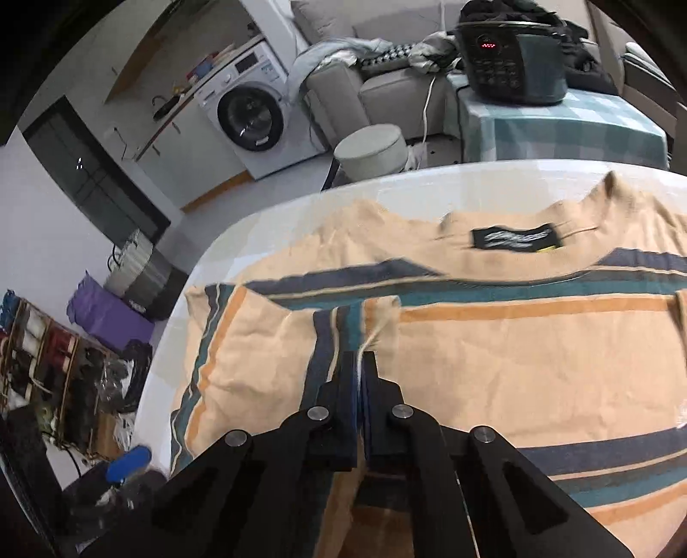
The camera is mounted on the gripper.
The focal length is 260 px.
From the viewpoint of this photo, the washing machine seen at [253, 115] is 137.2 cm away.
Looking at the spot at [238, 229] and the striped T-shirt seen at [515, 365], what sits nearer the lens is the striped T-shirt seen at [515, 365].
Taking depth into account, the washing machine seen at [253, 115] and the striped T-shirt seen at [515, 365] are 190.9 cm apart.
